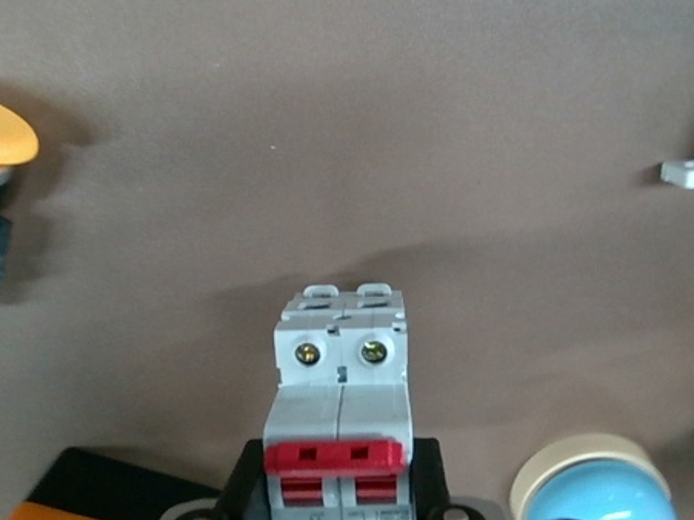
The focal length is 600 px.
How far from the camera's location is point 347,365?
0.527 ft

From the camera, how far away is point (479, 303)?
224 millimetres

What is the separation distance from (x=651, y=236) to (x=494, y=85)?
0.267ft

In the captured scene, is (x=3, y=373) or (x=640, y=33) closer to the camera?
(x=640, y=33)

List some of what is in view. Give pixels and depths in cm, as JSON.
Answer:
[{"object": "breaker", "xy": [340, 422], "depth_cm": 14.5}]

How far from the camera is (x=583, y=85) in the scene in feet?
0.64

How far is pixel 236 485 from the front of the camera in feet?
0.44

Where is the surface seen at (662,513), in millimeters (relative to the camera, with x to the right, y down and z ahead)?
(118, 95, 216)

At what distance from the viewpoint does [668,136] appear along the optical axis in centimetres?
19.9

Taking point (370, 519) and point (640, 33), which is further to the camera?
point (640, 33)

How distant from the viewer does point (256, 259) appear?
0.22 metres

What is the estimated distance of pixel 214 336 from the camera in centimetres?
23.4

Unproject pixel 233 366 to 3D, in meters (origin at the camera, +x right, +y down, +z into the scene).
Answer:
(-0.045, 0.042, 0.239)

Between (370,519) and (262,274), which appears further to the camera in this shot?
(262,274)

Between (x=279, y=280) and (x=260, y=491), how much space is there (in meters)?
0.10

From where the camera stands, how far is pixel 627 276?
21.8cm

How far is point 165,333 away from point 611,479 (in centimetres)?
18.0

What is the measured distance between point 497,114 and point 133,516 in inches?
8.01
